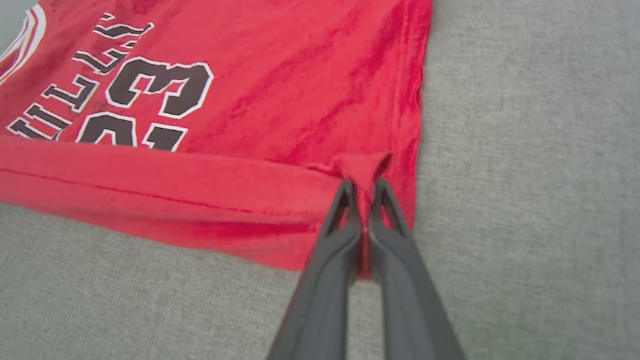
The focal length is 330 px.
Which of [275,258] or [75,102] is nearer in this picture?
[275,258]

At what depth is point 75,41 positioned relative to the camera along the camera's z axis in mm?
292

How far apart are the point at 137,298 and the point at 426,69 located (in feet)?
0.65

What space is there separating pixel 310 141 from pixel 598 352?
0.16m

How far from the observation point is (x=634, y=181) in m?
0.13

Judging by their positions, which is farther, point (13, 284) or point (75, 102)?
point (75, 102)

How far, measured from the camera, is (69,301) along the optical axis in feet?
0.64

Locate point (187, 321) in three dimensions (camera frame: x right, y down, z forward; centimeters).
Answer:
(-6.3, 6.8, 16.7)

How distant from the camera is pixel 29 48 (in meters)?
0.32

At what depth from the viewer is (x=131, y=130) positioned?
0.741 ft

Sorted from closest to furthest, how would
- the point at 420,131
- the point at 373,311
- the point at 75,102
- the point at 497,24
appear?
the point at 373,311 < the point at 420,131 < the point at 497,24 < the point at 75,102

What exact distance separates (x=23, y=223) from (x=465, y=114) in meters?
0.28

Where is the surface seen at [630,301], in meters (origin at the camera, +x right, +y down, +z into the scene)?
(0.122, 0.049, 0.114)

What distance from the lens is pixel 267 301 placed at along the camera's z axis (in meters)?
0.16

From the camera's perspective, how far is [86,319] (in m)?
0.19

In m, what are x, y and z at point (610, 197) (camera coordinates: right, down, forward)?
(0.129, 0.008, 0.130)

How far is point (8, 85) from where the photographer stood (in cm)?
28.0

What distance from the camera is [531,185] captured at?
141 mm

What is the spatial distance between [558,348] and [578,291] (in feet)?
0.08

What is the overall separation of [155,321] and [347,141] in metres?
0.13

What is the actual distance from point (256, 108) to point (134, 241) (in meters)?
0.10

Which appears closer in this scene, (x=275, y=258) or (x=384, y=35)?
(x=275, y=258)

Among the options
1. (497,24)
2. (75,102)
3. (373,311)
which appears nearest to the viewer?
(373,311)
